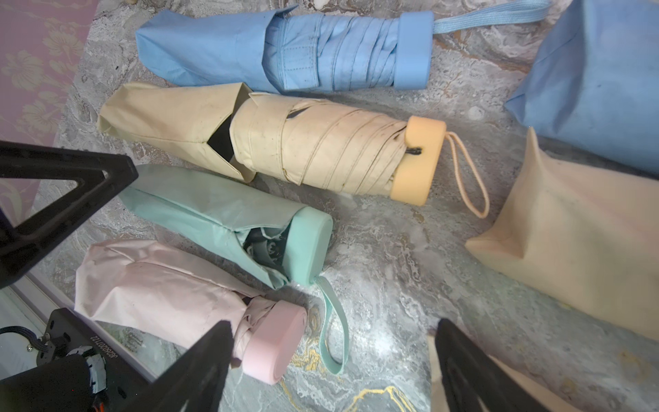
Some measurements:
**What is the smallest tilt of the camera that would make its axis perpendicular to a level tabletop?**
19°

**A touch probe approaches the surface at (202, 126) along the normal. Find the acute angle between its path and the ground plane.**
78°

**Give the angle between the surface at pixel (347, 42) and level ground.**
10°

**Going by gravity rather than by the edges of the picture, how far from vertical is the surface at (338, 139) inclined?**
84°

